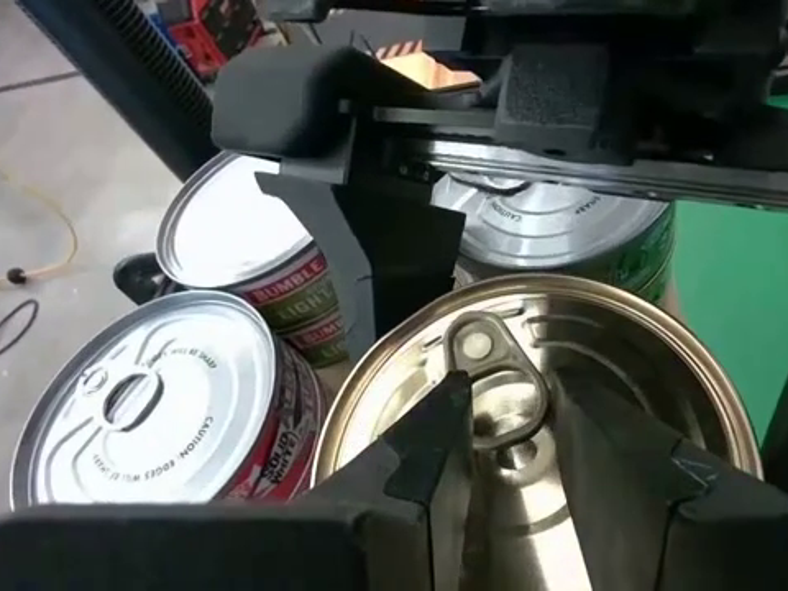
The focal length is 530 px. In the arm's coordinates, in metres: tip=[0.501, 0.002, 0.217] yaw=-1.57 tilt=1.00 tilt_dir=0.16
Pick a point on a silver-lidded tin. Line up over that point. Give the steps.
Silver-lidded tin: pixel (168, 407)
Going straight down, the gripper lands at: (514, 392)
Gap right in the image ~ -0.095 m
Gap up in the image ~ 0.011 m, after correcting for the viewing angle (in raw pixels, the point is below the landing spot)
Image right, in the arm's axes = (cos(yaw), sin(yaw)) = (cos(-1.57), sin(-1.57)) = (0.001, -1.000)
Image up, in the arm's axes = (-sin(yaw), cos(yaw)) = (1.000, 0.001)
Move = gap right * image right + gap up * image up = -0.095 * (0.001, -1.000) + 0.011 * (1.000, 0.001) = (0.011, 0.095) m
Goal = tip + move = (0.501, 0.002) + (0.011, 0.095) = (0.512, 0.097) m
Length of the move = sqrt(0.011**2 + 0.095**2) = 0.096 m
Lined up before moving (within 0.02 m)? 0.096 >= 0.02, so no
